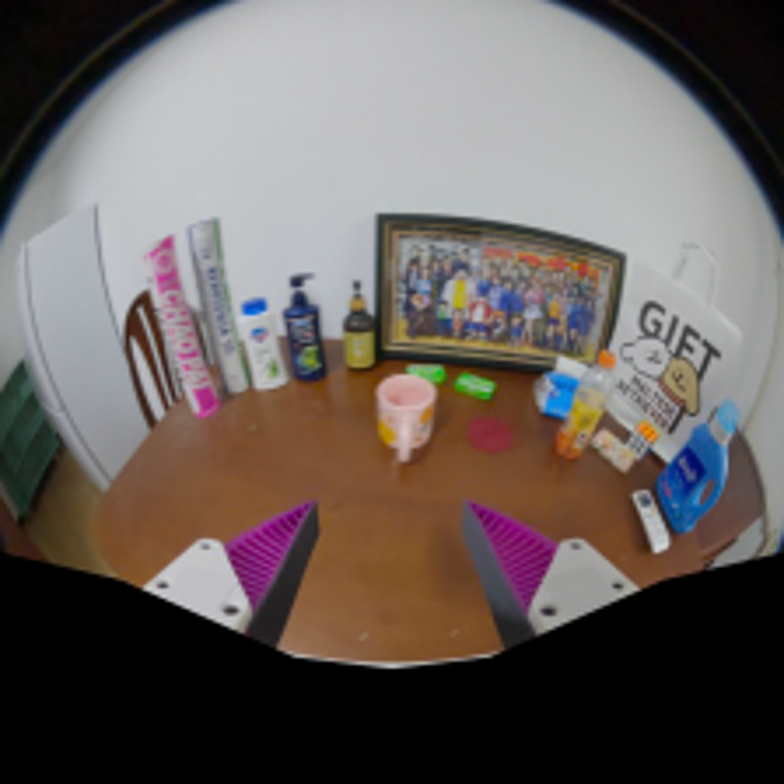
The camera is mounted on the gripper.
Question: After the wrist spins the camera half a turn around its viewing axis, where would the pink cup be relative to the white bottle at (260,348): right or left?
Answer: left

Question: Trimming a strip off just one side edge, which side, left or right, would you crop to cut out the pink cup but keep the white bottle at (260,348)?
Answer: right

